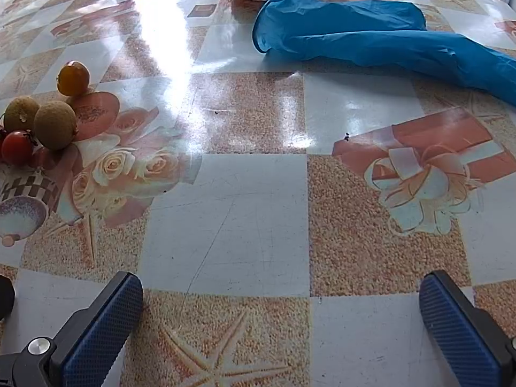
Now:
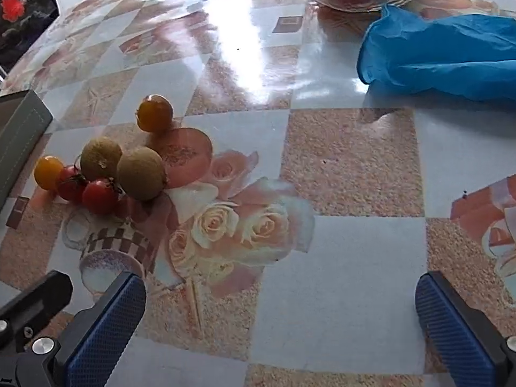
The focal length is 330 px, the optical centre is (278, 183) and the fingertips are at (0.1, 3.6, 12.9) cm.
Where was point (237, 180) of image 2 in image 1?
[137, 130]
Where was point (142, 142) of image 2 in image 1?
[59, 100]
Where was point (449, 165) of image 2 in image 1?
[334, 114]
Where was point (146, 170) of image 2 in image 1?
[59, 119]
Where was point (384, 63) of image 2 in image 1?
[280, 35]
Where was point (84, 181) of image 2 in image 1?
[4, 134]
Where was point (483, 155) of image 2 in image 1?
[369, 108]
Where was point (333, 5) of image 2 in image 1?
out of view
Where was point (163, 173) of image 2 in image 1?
[74, 124]
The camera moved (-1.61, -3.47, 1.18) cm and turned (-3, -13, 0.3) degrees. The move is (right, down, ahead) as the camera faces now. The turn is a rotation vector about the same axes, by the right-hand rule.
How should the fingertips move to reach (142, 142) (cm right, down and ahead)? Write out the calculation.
In image 1: (59, 100)
Lens distortion: too large to triangulate
Depth by eye: about 18.8 cm
Right of the camera: about -8.3 cm
Down from the camera: about -2.5 cm
From the fingertips = (right, down, depth) - fingertips = (-8.3, -2.5, 18.8) - (0.1, 3.6, 12.9) = (-8.4, -6.1, 5.9) cm
Between the fingers? no
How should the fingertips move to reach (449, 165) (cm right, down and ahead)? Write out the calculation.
In image 1: (334, 114)
Lens distortion: large, but it has little effect on this depth
Without the rotation = (334, 114) rotated by (3, 13, -0.3) degrees = (416, 90)
Parallax in y = 90 - 165 = -75 px
Pixels from centre = 90 - 183 = -93 px
Depth = (focal length * move down - pixels from centre * move ahead) / parallax = (330 * (-3.47) - (-93) * 1.18) / (-75) = (-1145.1 - (-109.74)) / (-75) = -1035.36 / (-75) = 13.8 cm
Right of the camera: about 7.9 cm
Down from the camera: about -0.8 cm
From the fingertips = (right, down, depth) - fingertips = (7.9, -0.8, 13.8) - (0.1, 3.6, 12.9) = (7.8, -4.4, 0.9) cm
Between the fingers? no
